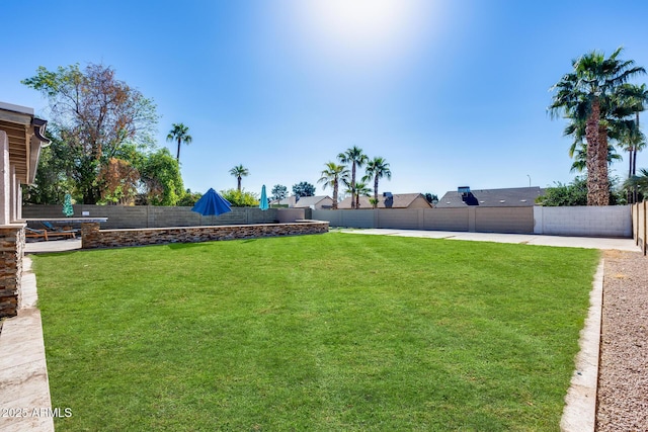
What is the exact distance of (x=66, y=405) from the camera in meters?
2.32

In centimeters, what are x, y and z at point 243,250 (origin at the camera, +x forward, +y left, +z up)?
(1067, 283, -121)

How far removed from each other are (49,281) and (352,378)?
675 cm

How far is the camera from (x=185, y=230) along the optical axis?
1302 centimetres

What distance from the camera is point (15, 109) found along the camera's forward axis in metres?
4.51

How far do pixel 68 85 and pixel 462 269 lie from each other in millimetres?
25963

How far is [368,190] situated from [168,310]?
32658 millimetres

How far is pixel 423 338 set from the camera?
3.61 m

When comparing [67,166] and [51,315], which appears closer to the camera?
[51,315]

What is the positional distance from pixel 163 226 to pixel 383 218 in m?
16.8

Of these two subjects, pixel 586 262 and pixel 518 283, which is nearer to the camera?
pixel 518 283

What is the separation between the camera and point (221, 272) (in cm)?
711

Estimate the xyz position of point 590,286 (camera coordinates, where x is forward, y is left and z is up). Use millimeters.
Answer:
(6121, -5377, -1429)

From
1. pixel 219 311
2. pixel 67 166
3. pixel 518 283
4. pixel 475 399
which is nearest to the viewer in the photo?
pixel 475 399

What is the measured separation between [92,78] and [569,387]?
2721 cm

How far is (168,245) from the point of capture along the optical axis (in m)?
11.7

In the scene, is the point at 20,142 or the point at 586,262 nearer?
the point at 20,142

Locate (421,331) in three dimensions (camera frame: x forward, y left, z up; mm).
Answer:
(3824, -1230, -1453)

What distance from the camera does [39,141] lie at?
5941 mm

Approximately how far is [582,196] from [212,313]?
25.7m

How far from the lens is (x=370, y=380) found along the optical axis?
270 centimetres

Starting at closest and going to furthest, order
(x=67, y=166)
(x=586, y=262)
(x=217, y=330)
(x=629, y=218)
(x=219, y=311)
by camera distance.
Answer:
(x=217, y=330) < (x=219, y=311) < (x=586, y=262) < (x=629, y=218) < (x=67, y=166)

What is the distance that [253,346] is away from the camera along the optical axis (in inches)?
132
